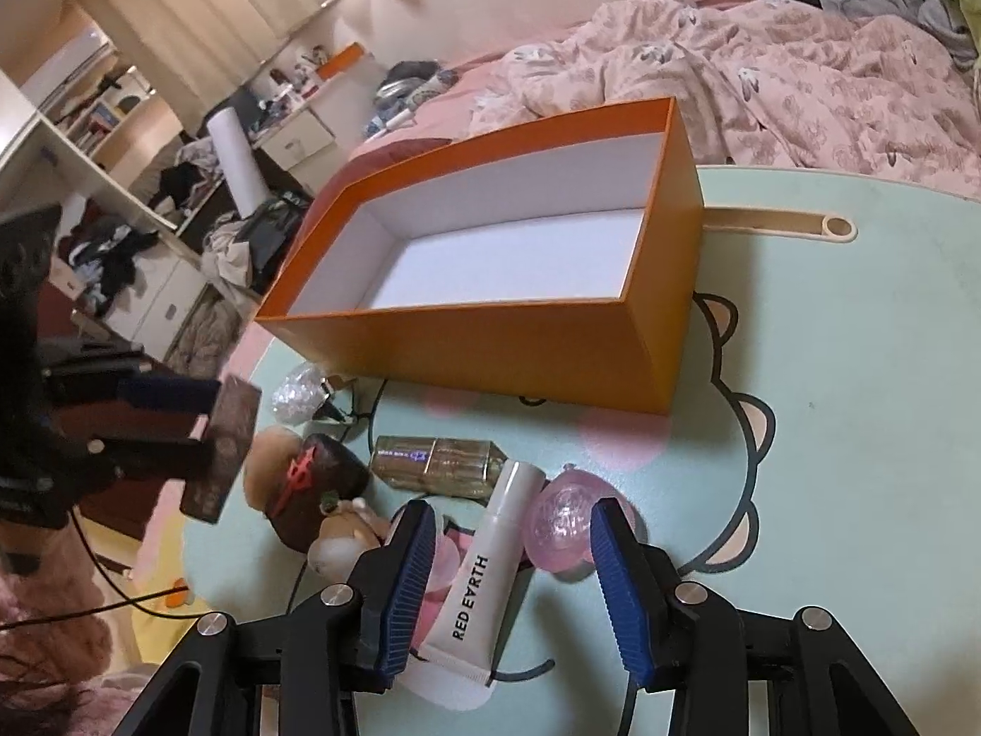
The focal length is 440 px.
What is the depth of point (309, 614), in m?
0.068
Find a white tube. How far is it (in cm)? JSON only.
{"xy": [460, 643], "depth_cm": 14.0}
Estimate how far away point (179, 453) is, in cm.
12.8
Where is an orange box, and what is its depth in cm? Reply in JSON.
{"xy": [522, 260], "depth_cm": 24.1}
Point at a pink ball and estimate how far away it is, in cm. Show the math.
Location: (557, 522)
Edge pixels: (533, 563), (610, 485)
Apparent size = √((610 - 533)² + (563 - 485)²) = 110 px
Physical size ≈ 3.9 cm
Distance from the camera = focal length × physical size / apparent size = 440 × 3.9 / 110 = 15.6 cm
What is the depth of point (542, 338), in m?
0.141
